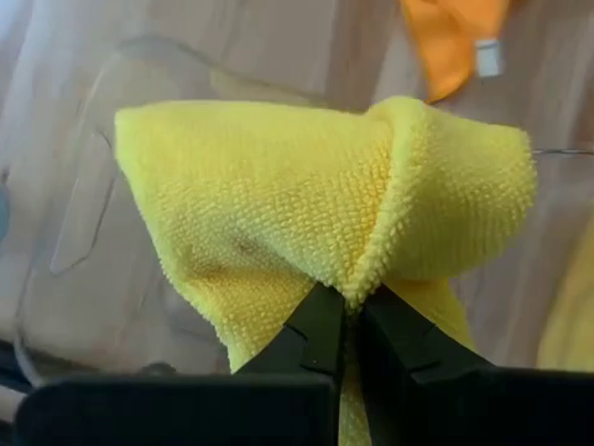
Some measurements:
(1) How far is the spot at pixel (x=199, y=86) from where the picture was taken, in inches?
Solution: Roughly 11.4 in from the viewpoint.
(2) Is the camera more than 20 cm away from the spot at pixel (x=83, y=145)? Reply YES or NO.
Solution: YES.
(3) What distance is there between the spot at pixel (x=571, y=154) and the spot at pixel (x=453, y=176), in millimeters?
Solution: My estimate is 227 mm.
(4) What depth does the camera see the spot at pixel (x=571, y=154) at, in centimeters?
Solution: It's about 25.7 cm away.
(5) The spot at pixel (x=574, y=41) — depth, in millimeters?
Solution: It's roughly 260 mm from the lens.
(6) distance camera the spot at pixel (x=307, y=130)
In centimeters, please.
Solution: It's about 10.1 cm away.
